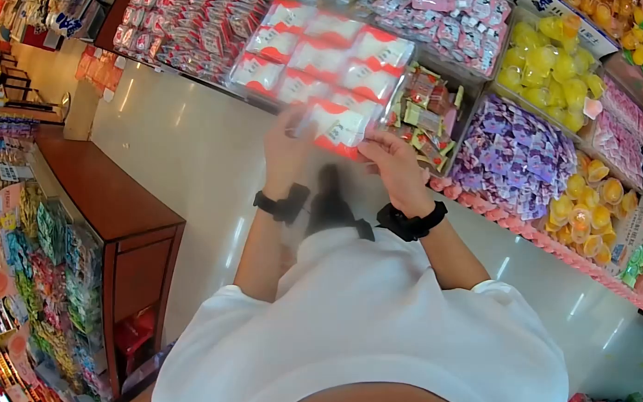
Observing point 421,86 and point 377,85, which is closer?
point 377,85

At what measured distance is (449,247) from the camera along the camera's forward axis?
1.298 feet

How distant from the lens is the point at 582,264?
505mm

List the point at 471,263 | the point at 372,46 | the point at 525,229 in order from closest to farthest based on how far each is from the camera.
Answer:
the point at 471,263, the point at 372,46, the point at 525,229

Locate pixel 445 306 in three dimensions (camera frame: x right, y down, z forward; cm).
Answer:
(13.4, 11.8, 27.5)

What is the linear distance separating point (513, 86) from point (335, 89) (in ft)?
1.323

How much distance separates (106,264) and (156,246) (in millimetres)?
452

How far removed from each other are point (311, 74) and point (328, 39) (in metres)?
0.086

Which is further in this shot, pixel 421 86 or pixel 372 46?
pixel 421 86

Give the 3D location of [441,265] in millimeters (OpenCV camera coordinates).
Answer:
(182, 101, 400)

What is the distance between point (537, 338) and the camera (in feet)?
0.653

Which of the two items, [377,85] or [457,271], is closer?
[457,271]

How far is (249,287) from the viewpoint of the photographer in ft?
1.376

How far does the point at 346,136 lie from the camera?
44.6cm

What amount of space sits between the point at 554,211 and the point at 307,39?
717mm

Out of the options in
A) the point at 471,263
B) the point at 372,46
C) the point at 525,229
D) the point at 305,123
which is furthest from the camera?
the point at 525,229

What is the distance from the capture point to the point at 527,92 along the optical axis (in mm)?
513

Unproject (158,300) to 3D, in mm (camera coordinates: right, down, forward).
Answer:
(-1259, 779, 1835)

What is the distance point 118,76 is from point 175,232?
56.59 inches

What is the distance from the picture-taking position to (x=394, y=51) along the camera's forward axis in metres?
0.496

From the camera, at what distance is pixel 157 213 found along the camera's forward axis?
1501mm

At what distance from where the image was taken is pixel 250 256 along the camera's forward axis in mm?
440

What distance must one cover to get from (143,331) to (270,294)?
2281 millimetres
